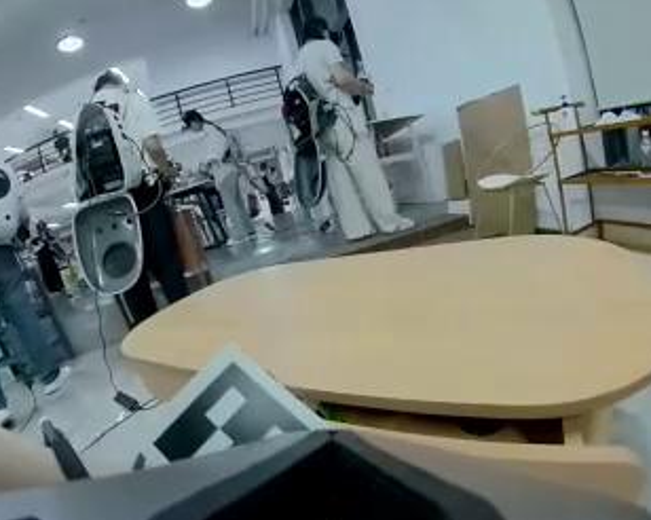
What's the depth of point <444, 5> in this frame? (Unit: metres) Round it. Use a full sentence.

Point <444, 5> appears at a camera distance of 1.90 m.

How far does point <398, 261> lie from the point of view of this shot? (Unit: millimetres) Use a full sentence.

Point <398, 261> appears at a camera distance of 670 mm.

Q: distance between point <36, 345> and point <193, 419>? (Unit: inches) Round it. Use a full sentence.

The segment joining point <36, 345> and point <193, 419> has a length of 92 in.

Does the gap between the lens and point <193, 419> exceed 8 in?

no

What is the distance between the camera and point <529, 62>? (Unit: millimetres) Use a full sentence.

The depth of point <529, 62> is 1485 mm.

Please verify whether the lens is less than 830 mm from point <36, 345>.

no

